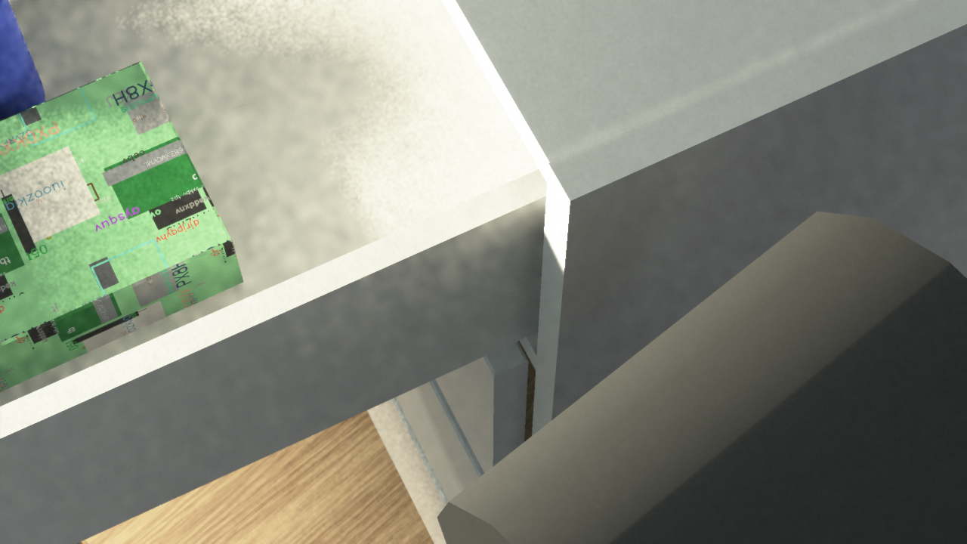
Which object, point [473, 441] or point [53, 399], has more distance to the camera?
A: point [53, 399]
B: point [473, 441]
Answer: B: point [473, 441]
distance from point [298, 72] to point [432, 473]?
A: 0.270 m
B: 0.165 m
C: 0.441 m
D: 0.101 m
Answer: A: 0.270 m
What's the camera's distance to point [378, 307]?
A: 0.516 m
B: 0.236 m
C: 1.128 m
Answer: A: 0.516 m
Depth to point [298, 72], please.
A: 1.340 m
B: 0.289 m
C: 2.886 m
D: 0.622 m
Answer: D: 0.622 m
Point [389, 466] and point [432, 473]: which is further from the camera?
A: point [389, 466]
B: point [432, 473]
Answer: A: point [389, 466]
